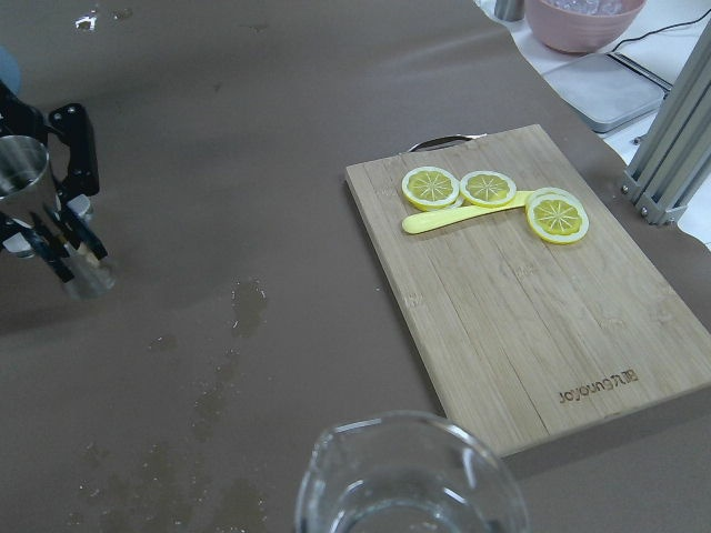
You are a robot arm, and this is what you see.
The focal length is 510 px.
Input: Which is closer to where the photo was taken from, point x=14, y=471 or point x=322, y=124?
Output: point x=14, y=471
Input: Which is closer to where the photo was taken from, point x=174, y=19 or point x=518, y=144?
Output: point x=518, y=144
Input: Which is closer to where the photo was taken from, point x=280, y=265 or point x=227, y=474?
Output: point x=227, y=474
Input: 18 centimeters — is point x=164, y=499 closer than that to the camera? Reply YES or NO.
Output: NO.
